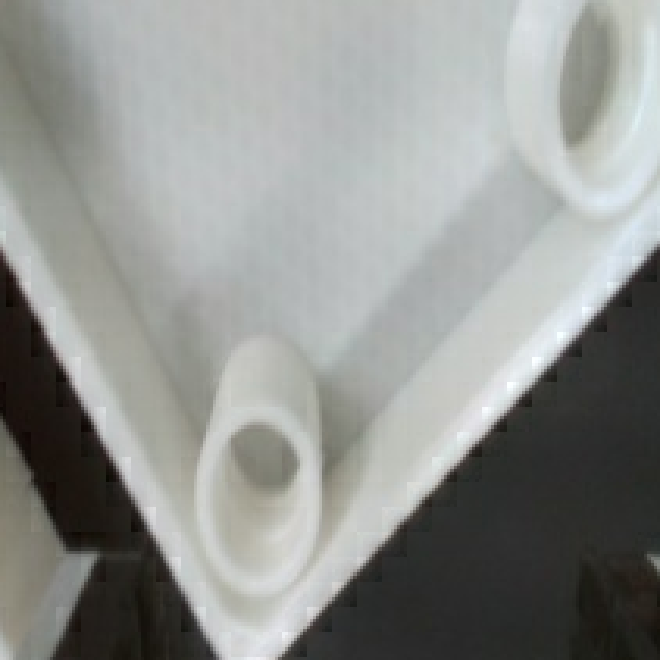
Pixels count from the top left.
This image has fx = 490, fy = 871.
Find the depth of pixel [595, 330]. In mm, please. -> Looks like 158 millimeters.
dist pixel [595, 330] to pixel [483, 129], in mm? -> It comes to 54 millimeters.
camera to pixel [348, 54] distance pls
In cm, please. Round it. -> Close to 14 centimeters.
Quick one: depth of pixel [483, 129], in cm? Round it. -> Roughly 14 centimeters from the viewpoint.
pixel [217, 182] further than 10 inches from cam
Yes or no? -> no
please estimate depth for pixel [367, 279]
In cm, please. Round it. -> Approximately 15 centimeters.
